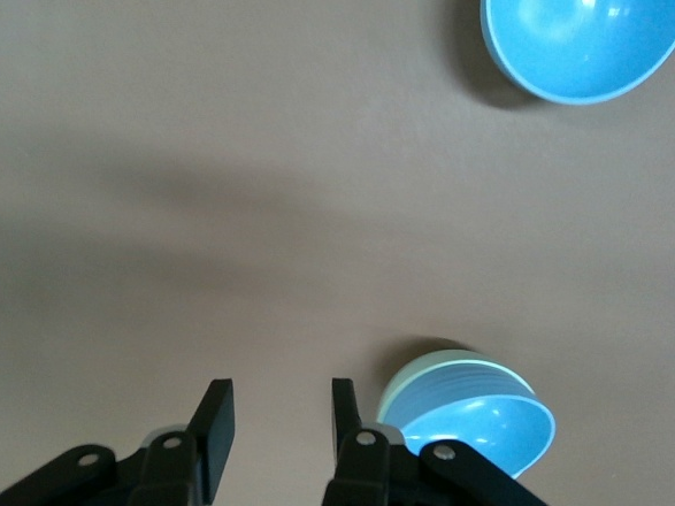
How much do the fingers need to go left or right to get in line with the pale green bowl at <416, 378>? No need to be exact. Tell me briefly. Just about 4 in right.
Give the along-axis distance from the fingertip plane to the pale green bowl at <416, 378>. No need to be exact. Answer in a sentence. The pale green bowl at <416, 378> is 7 in ahead.
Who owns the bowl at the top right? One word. Unknown
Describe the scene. Bowls rest on a plain, light greyish-beige surface, with a bright blue one cut off at the top right and a nested group near the bottom. Two black gripper fingers reach in from the bottom edge, and soft shadows fall across the surface.
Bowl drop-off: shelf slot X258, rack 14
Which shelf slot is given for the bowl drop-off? The bowl drop-off is shelf slot X258.
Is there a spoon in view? No, there is no spoon in view.
